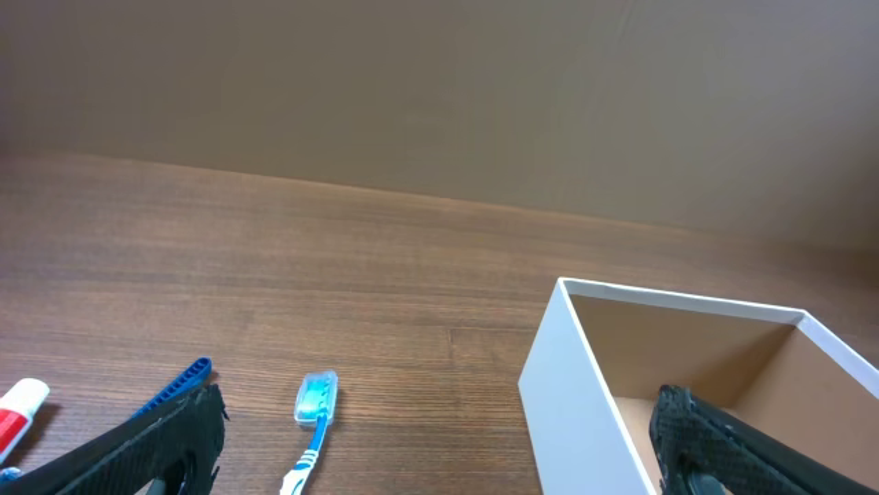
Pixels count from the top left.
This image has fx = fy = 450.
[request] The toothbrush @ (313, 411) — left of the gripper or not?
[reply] yes
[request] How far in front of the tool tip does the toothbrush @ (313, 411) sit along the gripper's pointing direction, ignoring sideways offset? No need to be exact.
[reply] ~0.13m
